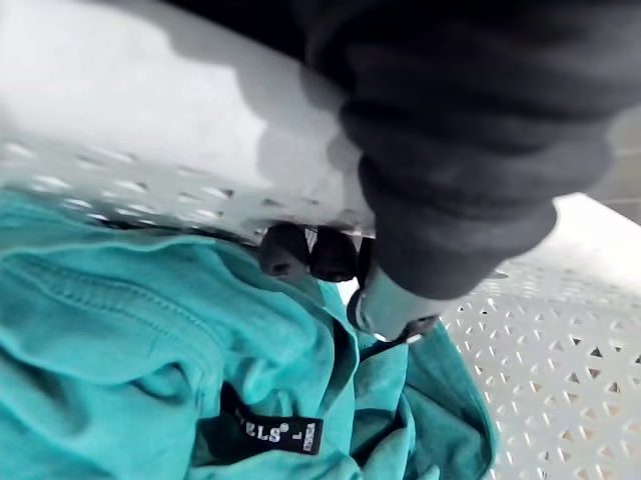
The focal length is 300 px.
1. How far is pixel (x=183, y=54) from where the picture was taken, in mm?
50
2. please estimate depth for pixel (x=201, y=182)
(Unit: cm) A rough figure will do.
7
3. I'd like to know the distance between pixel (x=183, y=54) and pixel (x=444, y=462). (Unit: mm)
233
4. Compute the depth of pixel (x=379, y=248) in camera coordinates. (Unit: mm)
74
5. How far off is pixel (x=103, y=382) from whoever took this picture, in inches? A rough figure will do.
4
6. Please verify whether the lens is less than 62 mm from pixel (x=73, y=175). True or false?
False.
